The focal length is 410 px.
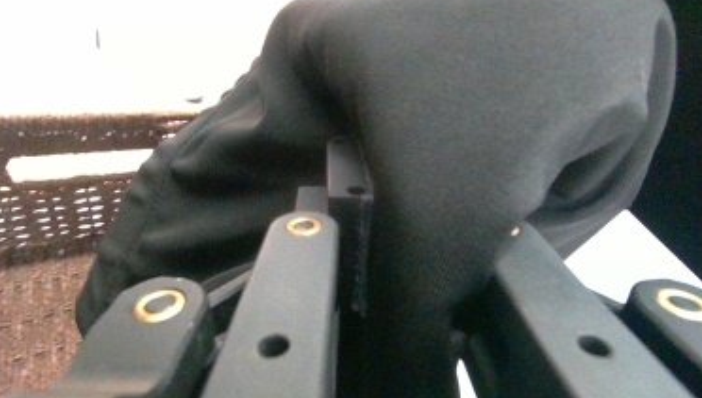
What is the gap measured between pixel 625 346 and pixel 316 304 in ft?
0.140

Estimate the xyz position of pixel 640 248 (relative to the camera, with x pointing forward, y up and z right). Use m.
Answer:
(0.606, -0.074, 0.433)

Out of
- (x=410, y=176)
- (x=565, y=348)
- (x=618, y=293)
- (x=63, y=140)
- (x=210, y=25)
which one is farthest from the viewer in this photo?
(x=210, y=25)

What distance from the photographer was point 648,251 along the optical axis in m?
0.606

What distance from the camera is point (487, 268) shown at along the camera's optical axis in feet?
0.235

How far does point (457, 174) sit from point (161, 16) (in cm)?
175.6

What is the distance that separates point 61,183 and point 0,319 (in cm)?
9.0

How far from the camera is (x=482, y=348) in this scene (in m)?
0.075

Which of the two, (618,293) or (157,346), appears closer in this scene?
(157,346)

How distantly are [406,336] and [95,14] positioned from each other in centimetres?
171.5

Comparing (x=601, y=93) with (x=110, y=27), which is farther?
(x=110, y=27)

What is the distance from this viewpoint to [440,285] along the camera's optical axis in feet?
0.238

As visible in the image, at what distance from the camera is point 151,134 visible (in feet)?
0.874

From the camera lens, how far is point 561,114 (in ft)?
0.244

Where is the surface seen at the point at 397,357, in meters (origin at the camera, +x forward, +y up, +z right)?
(0.078, -0.030, 0.009)

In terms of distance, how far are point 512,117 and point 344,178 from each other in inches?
1.39

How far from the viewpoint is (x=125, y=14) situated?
4.753 ft

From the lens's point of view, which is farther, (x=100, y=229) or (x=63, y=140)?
(x=100, y=229)

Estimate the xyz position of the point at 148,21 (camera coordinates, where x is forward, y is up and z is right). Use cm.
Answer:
(151.3, 65.4, -74.8)

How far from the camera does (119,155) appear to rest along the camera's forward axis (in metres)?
0.275

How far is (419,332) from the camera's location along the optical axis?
0.075 metres

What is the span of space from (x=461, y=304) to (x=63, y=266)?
0.305m

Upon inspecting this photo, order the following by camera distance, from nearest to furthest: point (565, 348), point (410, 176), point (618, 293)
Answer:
point (565, 348) < point (410, 176) < point (618, 293)
